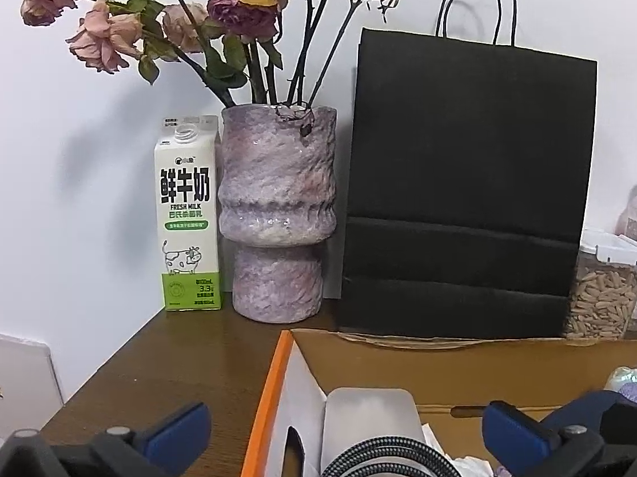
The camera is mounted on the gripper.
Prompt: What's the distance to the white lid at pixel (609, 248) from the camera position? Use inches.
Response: Roughly 16.2 inches.

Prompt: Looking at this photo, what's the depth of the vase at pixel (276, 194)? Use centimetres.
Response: Roughly 41.6 centimetres.

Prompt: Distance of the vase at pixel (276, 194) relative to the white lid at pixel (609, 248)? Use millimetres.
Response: Roughly 368 millimetres.

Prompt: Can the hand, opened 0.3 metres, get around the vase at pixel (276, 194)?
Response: Yes.

